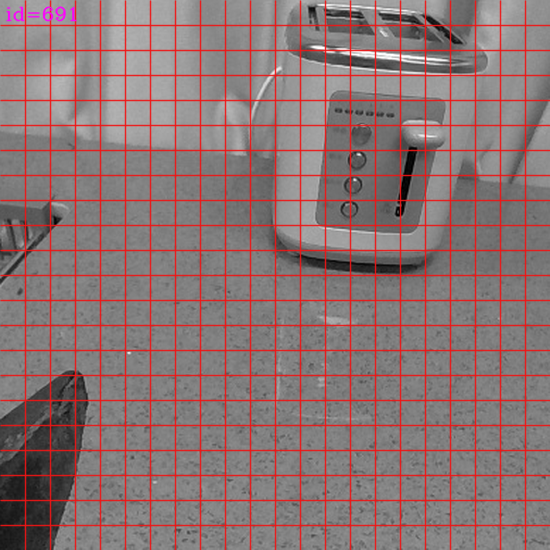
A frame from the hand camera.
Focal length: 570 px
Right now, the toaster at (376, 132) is 35.3 cm from the gripper tips.
